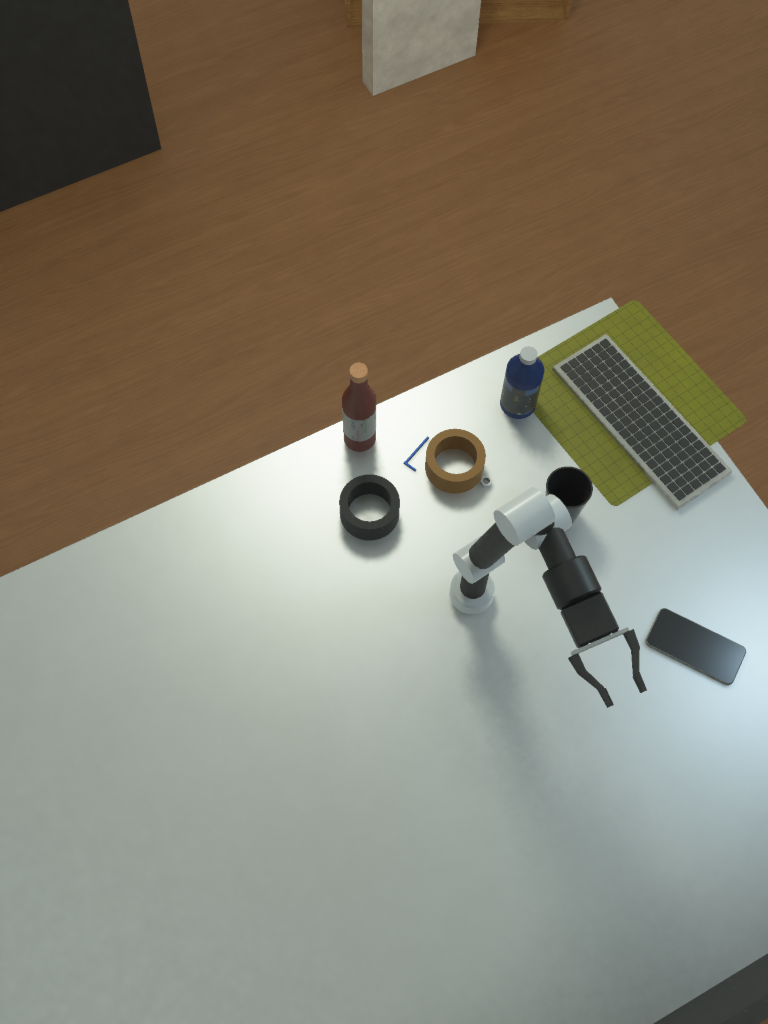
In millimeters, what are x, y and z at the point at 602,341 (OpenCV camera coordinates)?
(414, -323, 2273)

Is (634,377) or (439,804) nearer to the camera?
(439,804)

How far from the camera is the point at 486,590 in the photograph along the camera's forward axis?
2.037 meters

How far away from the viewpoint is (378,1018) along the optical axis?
1.782 meters

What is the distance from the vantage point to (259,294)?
3377mm

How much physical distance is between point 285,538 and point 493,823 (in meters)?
0.604

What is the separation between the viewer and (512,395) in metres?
2.155

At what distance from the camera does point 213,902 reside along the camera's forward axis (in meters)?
1.850

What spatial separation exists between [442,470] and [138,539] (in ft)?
1.800

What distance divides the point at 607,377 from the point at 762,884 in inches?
36.47

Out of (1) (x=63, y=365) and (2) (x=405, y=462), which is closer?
(2) (x=405, y=462)

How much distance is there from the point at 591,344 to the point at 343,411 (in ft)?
1.701

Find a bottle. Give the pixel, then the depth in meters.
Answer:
[359,411], 2.059 meters

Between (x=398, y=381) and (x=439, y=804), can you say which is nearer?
(x=439, y=804)

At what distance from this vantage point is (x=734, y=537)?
2.123 metres

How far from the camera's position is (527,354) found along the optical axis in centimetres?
207.9

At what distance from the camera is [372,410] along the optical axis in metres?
2.074

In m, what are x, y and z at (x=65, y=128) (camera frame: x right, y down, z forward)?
(-0.888, -1.070, 3.346)
